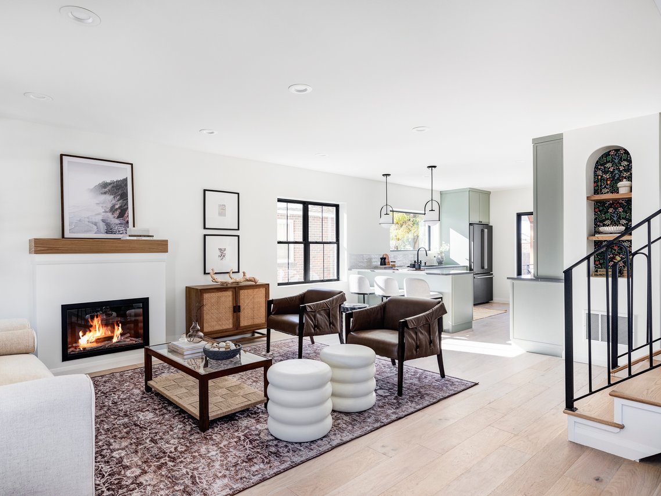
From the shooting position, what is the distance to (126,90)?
3.27 metres

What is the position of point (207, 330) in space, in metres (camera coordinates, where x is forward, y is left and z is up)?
(4.99, 1.51, -1.01)

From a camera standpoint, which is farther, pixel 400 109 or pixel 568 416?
pixel 400 109

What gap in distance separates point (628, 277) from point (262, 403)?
2.76 metres

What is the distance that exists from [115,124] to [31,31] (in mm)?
1881

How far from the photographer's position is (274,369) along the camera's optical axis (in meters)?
2.71

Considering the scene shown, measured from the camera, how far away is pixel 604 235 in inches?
173

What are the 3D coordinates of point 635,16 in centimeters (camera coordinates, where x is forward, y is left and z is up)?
(234, -169, 128)

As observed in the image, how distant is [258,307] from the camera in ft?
18.2

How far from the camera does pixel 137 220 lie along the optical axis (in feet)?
15.9

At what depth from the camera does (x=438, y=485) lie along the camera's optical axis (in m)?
2.22

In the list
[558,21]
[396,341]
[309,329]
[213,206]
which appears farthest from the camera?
[213,206]

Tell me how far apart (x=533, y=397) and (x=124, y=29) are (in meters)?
4.00

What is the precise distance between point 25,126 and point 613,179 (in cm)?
615

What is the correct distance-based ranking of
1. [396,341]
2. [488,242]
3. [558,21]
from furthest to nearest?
[488,242] → [396,341] → [558,21]

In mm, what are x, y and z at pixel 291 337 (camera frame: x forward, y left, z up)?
(5808, 557, -1261)

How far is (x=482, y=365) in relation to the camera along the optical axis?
4415 millimetres

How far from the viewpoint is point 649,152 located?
4128 mm

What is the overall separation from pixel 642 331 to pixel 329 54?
3.98 m

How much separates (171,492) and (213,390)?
4.14 feet

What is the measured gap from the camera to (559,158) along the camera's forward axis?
4807mm

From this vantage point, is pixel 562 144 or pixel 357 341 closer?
pixel 357 341

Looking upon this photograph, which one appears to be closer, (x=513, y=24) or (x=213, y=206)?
(x=513, y=24)
